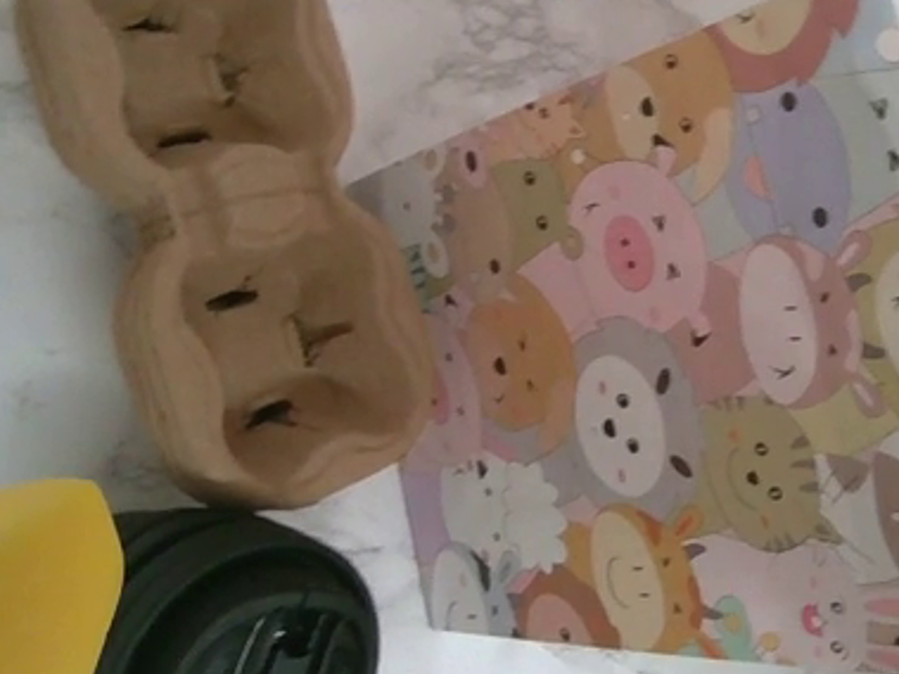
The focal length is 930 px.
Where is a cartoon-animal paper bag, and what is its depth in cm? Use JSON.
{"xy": [696, 297], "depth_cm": 31.2}
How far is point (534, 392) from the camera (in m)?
0.361
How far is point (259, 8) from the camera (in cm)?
36.0
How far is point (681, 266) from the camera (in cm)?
31.4
